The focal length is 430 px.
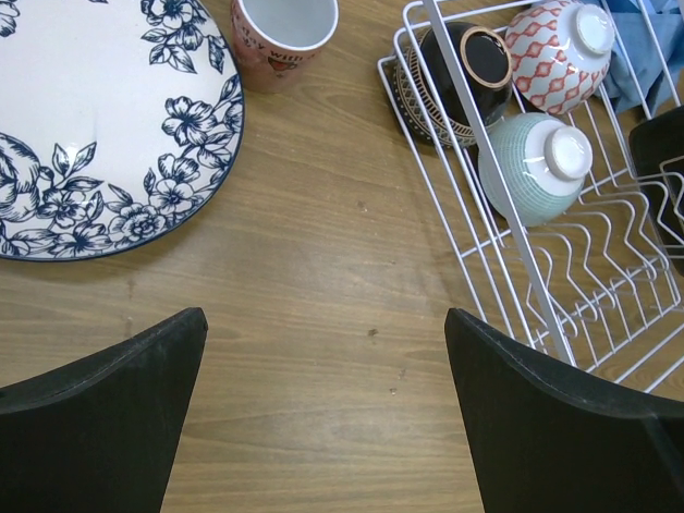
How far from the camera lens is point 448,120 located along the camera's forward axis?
1.096ft

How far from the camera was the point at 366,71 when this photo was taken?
39.5cm

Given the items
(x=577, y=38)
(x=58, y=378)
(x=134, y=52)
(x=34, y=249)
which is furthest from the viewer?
(x=577, y=38)

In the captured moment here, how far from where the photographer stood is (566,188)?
0.381m

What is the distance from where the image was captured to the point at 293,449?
1.097 ft

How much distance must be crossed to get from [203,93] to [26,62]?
0.103 meters

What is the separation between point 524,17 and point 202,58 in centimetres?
32.3

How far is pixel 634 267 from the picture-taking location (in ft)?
1.658

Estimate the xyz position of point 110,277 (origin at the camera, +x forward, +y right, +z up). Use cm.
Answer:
(29.9, -16.3, -1.5)

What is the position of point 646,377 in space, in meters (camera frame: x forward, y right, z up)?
(0.501, 0.364, -0.145)

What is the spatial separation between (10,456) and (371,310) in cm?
31.9

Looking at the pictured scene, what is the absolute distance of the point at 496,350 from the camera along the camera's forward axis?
102 mm

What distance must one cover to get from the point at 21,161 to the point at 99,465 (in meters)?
0.234

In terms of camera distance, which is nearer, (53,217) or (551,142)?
(53,217)

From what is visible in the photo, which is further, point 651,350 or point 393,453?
point 651,350

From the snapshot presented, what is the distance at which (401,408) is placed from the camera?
0.374m

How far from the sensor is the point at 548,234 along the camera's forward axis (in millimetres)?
458
